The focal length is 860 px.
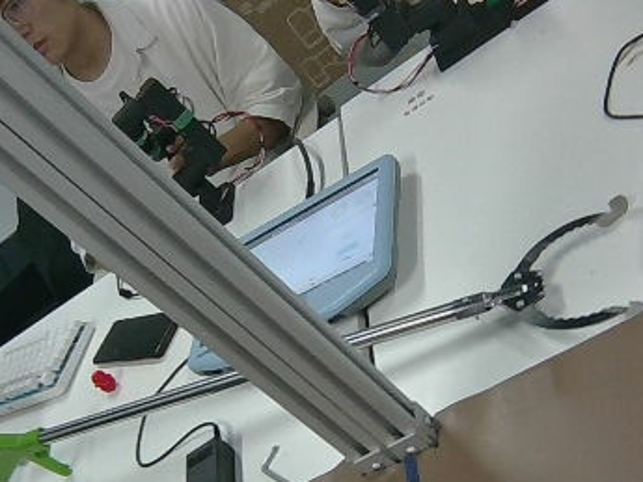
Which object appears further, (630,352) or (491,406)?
(491,406)

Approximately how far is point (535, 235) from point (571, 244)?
0.045m

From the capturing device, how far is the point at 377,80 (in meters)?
1.238

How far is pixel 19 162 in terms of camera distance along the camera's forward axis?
1.556 ft

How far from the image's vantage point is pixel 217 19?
1.594m

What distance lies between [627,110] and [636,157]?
0.071m

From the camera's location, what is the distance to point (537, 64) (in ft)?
3.312

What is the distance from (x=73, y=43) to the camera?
1.548 meters

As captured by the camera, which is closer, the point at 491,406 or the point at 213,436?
the point at 491,406

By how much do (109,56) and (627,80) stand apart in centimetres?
99.0

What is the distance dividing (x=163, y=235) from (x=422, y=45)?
0.799 metres

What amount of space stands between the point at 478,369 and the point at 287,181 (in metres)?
0.522

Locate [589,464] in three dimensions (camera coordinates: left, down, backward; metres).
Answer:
(-0.173, 0.144, -0.546)

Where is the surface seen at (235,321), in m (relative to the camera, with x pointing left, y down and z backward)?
(0.054, 0.051, -0.547)

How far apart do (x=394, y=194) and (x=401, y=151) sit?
0.118 m

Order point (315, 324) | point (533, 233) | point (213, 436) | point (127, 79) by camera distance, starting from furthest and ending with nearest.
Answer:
point (127, 79)
point (213, 436)
point (533, 233)
point (315, 324)

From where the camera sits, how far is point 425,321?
802 millimetres

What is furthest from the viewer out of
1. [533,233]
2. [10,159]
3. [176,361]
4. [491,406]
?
[176,361]

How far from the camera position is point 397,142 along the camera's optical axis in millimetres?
1095

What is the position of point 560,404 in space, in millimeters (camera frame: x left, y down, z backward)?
(-165, 113, -588)

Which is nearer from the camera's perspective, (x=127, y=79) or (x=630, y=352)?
(x=630, y=352)

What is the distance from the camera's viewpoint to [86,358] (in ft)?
4.070

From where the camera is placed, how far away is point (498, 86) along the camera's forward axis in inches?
40.54
